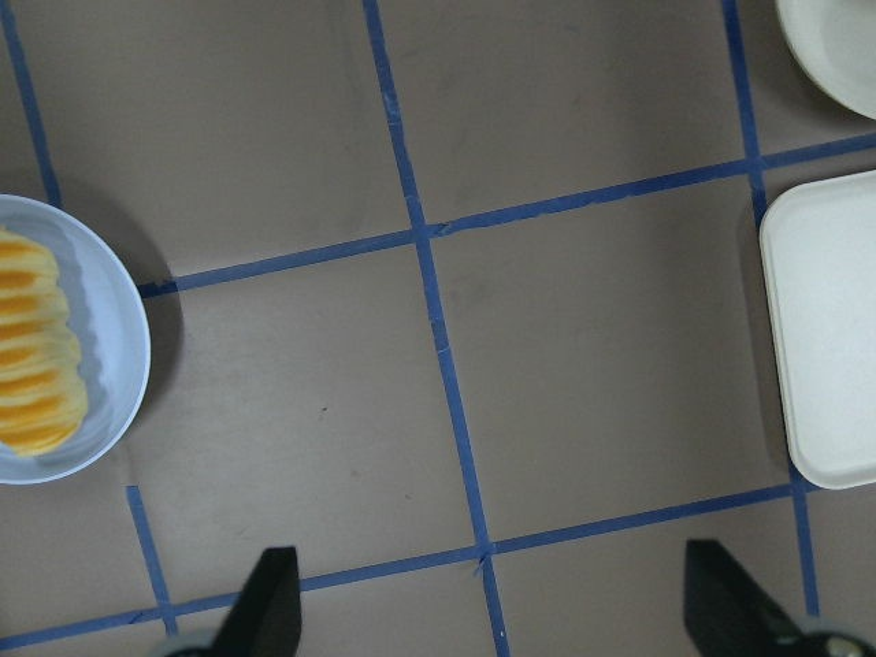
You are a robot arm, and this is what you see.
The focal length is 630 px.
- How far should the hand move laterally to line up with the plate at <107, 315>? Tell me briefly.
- Estimate: 25.3 centimeters to the left.
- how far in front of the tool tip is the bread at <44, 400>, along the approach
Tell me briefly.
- Approximately 26.3 centimeters.
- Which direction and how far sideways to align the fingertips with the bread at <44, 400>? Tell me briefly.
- 27.8 centimeters to the left, approximately.
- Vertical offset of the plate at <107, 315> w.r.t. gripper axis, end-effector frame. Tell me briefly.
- 4.0 centimeters up relative to the gripper axis.
